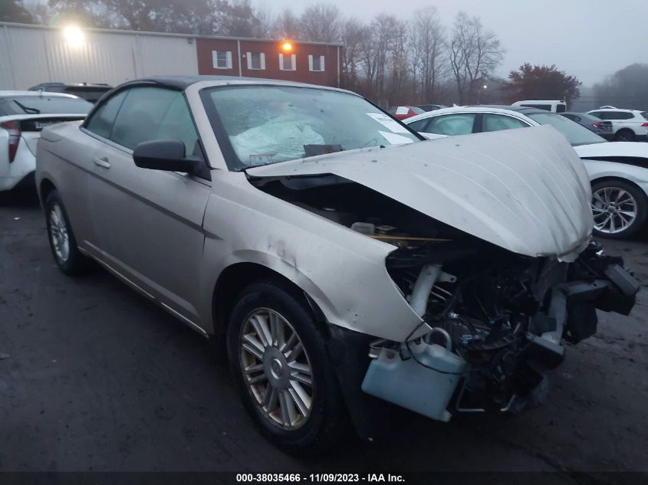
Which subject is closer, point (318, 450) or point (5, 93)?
point (318, 450)

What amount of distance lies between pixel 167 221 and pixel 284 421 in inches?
49.8

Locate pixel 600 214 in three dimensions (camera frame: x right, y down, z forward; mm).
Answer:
(3376, -346, 6227)

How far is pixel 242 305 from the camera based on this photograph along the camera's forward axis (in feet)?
7.95

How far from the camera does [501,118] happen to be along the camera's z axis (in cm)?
705

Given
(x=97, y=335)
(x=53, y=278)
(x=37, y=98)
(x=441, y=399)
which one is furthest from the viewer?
(x=37, y=98)

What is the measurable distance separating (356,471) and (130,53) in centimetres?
3433

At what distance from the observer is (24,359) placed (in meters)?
3.24

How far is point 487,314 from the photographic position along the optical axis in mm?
2174

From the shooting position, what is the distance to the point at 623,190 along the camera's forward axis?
235 inches

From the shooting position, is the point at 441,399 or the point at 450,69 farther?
the point at 450,69

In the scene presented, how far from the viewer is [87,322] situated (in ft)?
12.3

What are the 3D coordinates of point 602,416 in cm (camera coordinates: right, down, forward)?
(148, 93, 272)

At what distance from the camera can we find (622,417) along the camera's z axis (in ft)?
8.91

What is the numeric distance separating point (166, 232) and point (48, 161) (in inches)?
85.3

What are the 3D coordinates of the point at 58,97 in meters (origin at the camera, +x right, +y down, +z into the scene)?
(-4.14, -2.26, 7.97)

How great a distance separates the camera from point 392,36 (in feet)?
193

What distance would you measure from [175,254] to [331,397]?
49.4 inches

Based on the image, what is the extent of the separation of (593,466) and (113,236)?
10.1 feet

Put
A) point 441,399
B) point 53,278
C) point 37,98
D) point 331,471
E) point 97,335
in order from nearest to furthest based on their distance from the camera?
point 441,399, point 331,471, point 97,335, point 53,278, point 37,98

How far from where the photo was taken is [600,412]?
2.76 meters

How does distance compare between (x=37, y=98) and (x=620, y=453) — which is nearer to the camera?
(x=620, y=453)

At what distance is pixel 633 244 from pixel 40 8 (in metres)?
59.2
